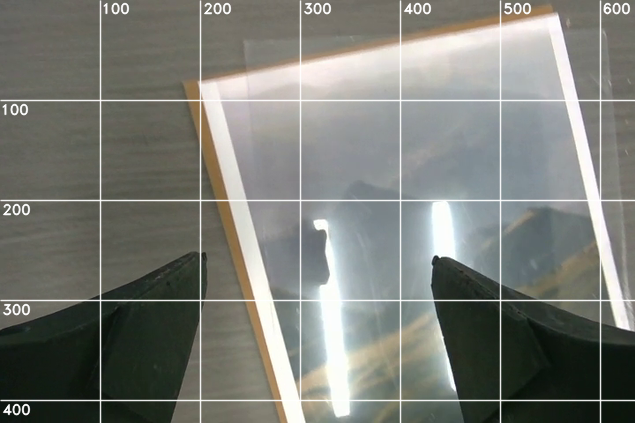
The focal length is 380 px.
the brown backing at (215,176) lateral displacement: left 8 cm
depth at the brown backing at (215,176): 27 cm
